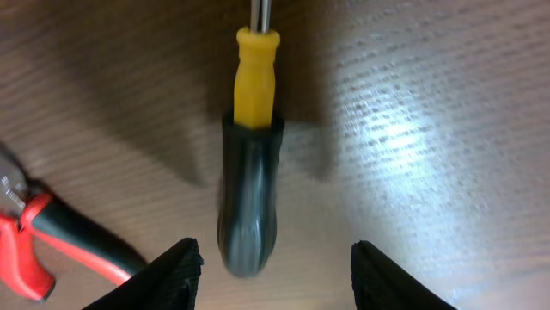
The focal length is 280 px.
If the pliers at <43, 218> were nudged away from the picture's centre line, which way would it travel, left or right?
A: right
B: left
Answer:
B
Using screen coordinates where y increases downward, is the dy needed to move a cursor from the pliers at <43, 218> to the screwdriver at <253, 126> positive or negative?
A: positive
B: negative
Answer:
B
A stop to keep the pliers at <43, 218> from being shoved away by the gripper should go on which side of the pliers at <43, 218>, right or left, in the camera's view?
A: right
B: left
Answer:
B
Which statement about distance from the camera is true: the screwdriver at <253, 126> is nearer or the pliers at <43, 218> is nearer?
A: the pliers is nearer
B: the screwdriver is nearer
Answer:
B
